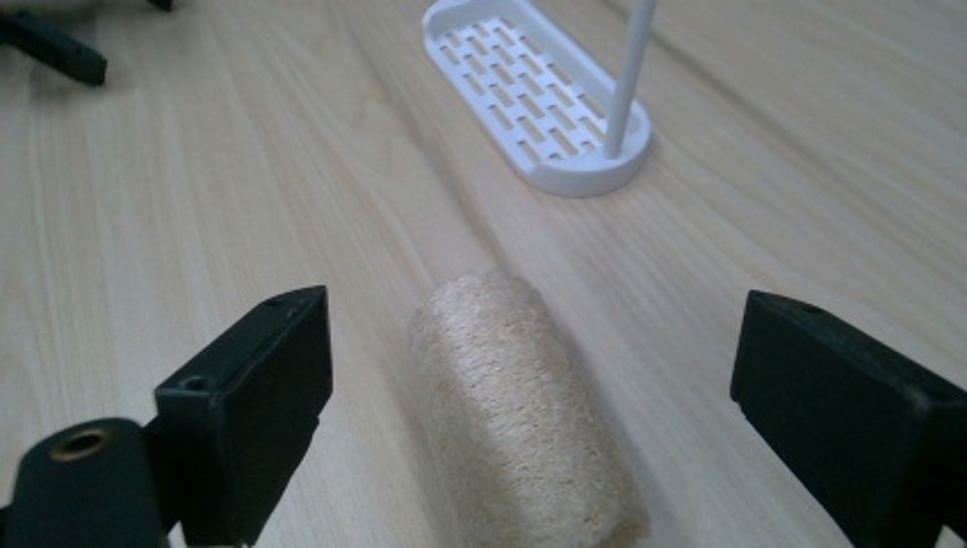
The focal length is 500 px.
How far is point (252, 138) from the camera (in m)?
0.260
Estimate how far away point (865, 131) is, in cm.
24.3
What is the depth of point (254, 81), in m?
0.288
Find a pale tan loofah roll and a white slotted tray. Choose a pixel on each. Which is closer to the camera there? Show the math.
Pale tan loofah roll: pixel (521, 446), depth: about 12.1 cm
White slotted tray: pixel (532, 85), depth: about 27.0 cm
Comparison: 12.1 < 27.0
Closer to the camera: pale tan loofah roll
